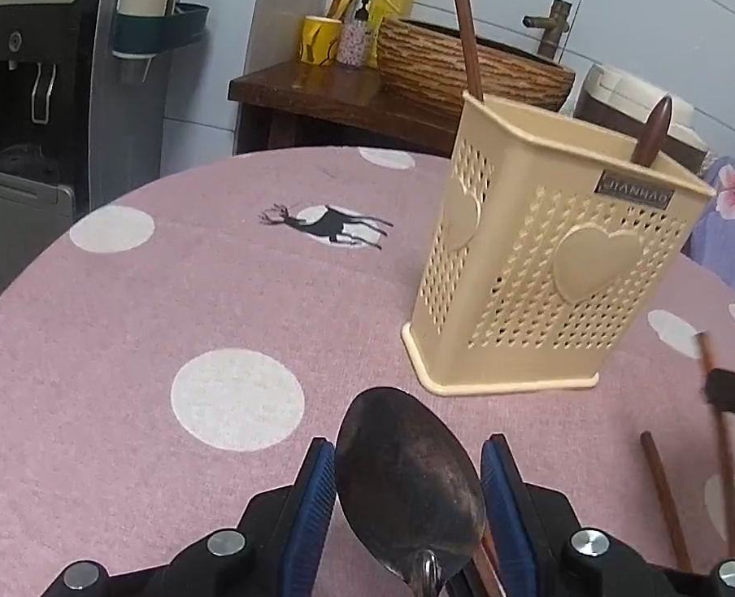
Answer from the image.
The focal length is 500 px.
Query: Which is closer to the camera if you compare the brown chopstick at (x=466, y=21) and the dark metal spoon at (x=413, y=501)? Reply in plain English.
Result: Checking the brown chopstick at (x=466, y=21) against the dark metal spoon at (x=413, y=501), the one with less depth is the dark metal spoon.
Query: The cream perforated utensil holder at (x=551, y=257) is how far from the camera, in cm? Reply in plain English.
Result: The z-distance from the camera to the cream perforated utensil holder at (x=551, y=257) is 23.0cm.
Query: Which of these two is further from the camera: pixel (x=680, y=274), the brown handle at (x=650, y=131)? Reply in plain English.
Result: Between pixel (x=680, y=274) and the brown handle at (x=650, y=131), the object deeper in the scene is pixel (x=680, y=274).
